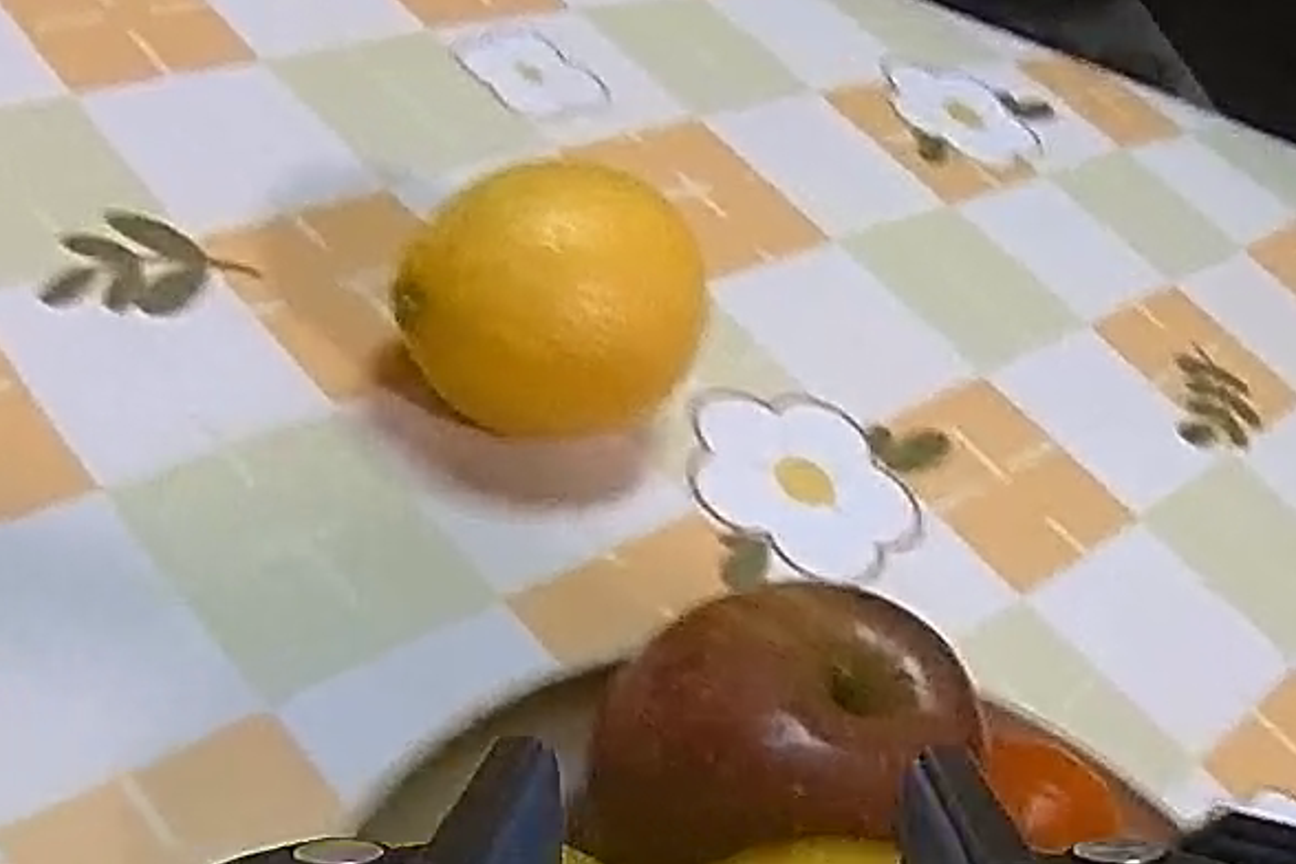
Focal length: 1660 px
1. What's the z-distance of the yellow lemon located at (552,300) from the camera in inches?
12.3in or so.
2. Grasp planning: width of the yellow lemon located at (552,300) in inches?
Around 2.5in, I'd say.
3. How far is the yellow lemon located at (552,300) to the apple located at (783,708) in inches?
Just about 4.2in.
4. So how far away from us is the apple located at (783,708) in this picture in inches?
Roughly 9.3in from the viewpoint.
